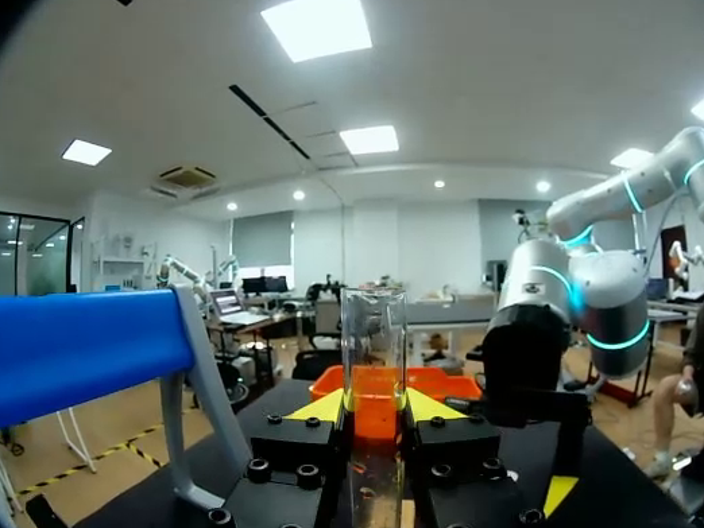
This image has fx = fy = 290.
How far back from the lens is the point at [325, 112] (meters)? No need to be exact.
2.49 meters
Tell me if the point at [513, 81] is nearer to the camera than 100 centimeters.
No
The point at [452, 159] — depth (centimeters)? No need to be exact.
356 centimeters
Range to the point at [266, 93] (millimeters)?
2080 millimeters
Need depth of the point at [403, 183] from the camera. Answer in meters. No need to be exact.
4.33 meters
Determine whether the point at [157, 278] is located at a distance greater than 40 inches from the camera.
Yes
